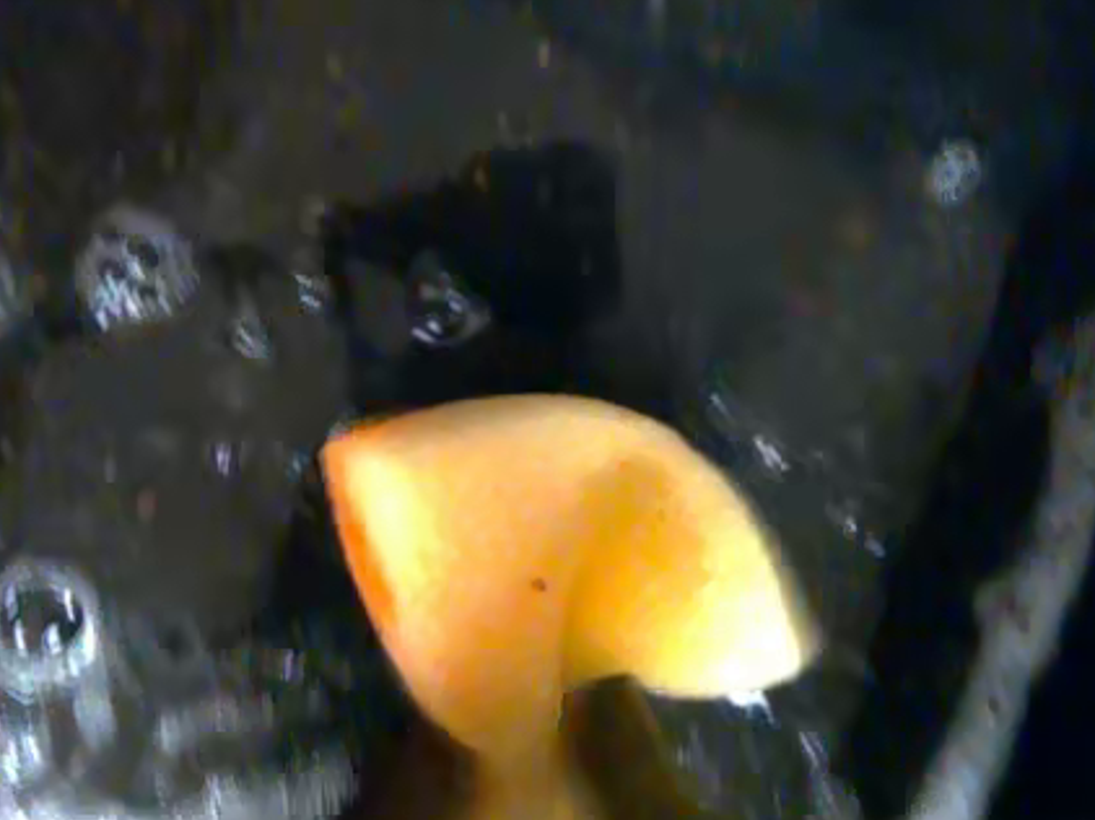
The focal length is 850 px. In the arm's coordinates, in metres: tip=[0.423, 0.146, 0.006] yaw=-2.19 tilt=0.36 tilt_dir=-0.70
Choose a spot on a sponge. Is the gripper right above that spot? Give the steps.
Sponge: at (559, 561)
Spot straight below the gripper: (527, 667)
Error right in the picture ~ 0.003 m
Error up in the picture ~ 0.015 m
Picture right, in the arm's axes = (cos(yaw), sin(yaw)) = (cos(-2.19), sin(-2.19)) = (-0.580, -0.814)
Picture up, in the arm's axes = (-sin(yaw), cos(yaw)) = (0.814, -0.580)
Move = error right * picture right + error up * picture up = 0.003 * (-0.580, -0.814) + 0.015 * (0.814, -0.580) = (0.010, -0.011) m
Target = tip + move = (0.423, 0.146) + (0.010, -0.011) = (0.433, 0.135) m
Length of the move = sqrt(0.010**2 + (-0.011)**2) = 0.015 m
Lined up (within 0.02 m)? 0.015 < 0.02, so yes
